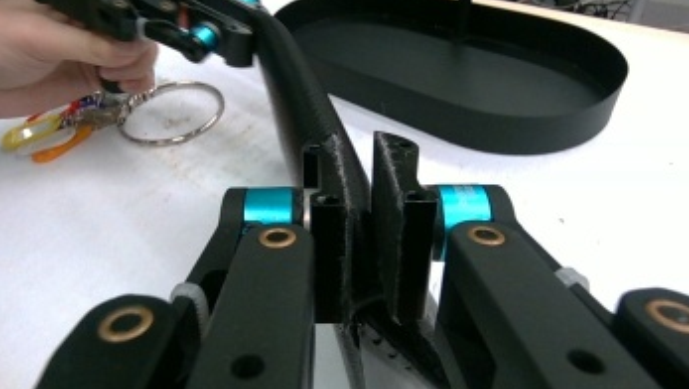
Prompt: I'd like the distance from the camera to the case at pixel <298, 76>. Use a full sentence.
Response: Looking through the camera, the case at pixel <298, 76> is about 18.3 cm away.

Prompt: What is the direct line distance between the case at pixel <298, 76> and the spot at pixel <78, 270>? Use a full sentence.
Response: The distance from the case at pixel <298, 76> to the spot at pixel <78, 270> is 16.4 cm.

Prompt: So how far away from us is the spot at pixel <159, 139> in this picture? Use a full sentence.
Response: In this image, the depth of the spot at pixel <159, 139> is roughly 31.3 cm.

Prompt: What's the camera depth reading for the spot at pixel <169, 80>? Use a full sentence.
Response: From the lens, the spot at pixel <169, 80> is about 38.5 cm away.

